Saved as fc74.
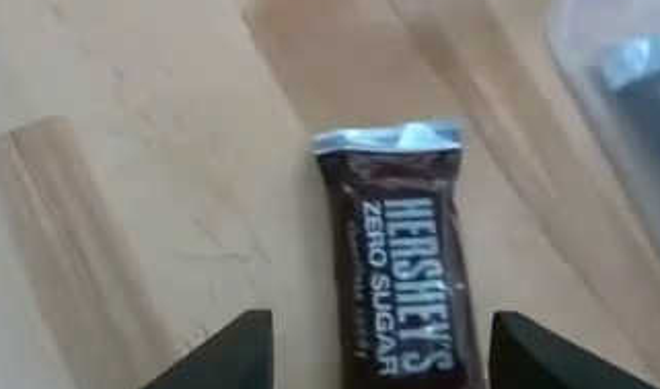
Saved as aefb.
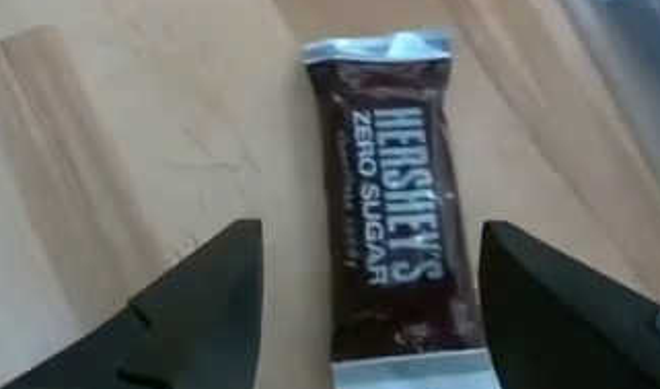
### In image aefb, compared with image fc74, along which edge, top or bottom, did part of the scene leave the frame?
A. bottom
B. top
B.

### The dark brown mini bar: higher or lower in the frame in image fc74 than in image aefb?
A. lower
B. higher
A.

